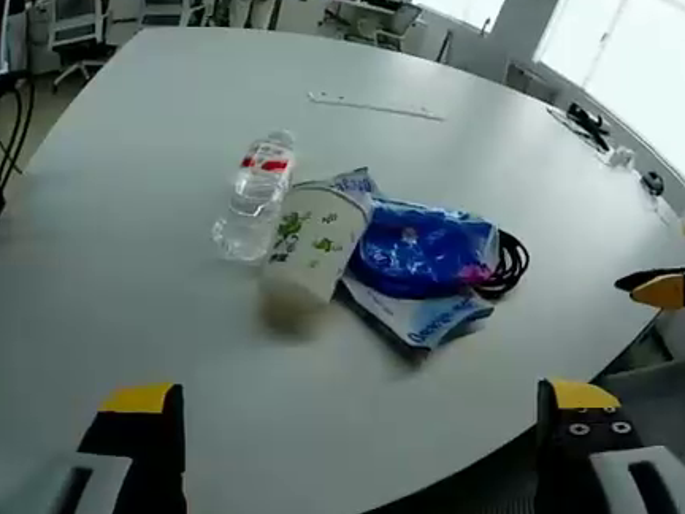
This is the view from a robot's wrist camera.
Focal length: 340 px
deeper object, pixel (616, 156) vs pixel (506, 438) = pixel (616, 156)
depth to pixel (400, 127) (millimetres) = 558
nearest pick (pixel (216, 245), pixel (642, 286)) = pixel (642, 286)
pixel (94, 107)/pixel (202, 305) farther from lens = pixel (94, 107)
